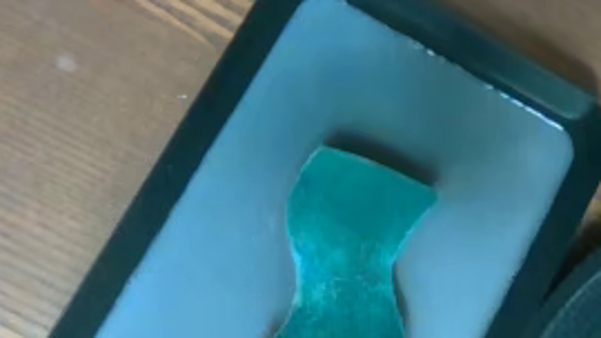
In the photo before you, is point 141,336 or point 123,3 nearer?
point 141,336

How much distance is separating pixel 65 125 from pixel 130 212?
0.248 ft

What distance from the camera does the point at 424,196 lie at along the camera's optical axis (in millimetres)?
351

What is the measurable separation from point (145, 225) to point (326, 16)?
0.141m

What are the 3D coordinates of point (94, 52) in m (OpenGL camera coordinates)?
(-0.100, 0.058, -0.401)

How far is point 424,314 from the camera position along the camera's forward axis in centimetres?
37.1

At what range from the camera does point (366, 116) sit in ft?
1.272

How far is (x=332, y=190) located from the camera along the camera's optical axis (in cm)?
35.6

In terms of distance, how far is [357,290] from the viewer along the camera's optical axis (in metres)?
0.351

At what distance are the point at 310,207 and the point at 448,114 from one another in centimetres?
9.3

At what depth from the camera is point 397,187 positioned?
0.352m

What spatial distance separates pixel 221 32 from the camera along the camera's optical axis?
400mm

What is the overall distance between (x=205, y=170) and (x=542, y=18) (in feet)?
0.655

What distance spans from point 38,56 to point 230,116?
0.098m

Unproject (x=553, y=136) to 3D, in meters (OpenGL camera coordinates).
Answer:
(0.138, 0.019, -0.381)

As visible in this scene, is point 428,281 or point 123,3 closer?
point 428,281

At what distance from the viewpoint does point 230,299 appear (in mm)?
377

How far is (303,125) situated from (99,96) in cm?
10.2

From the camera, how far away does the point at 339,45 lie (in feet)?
1.291

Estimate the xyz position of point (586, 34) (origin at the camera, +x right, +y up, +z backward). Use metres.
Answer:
(0.161, 0.077, -0.390)
